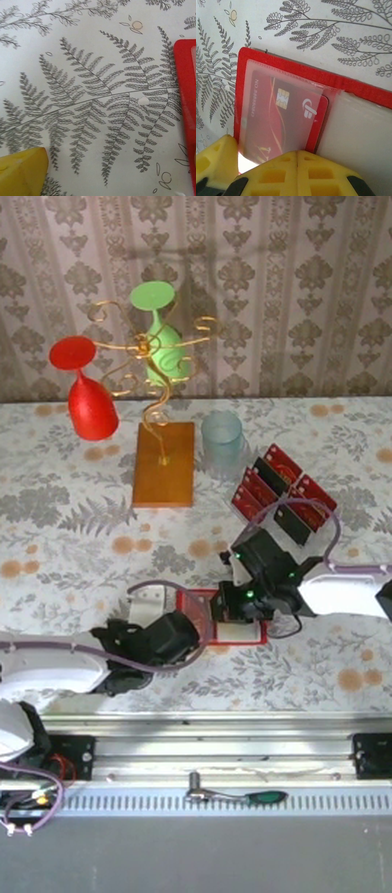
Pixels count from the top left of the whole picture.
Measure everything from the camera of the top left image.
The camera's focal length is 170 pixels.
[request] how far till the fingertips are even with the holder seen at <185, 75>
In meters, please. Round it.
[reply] 0.03 m
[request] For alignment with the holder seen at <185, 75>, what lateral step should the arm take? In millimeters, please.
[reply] Right by 43 mm
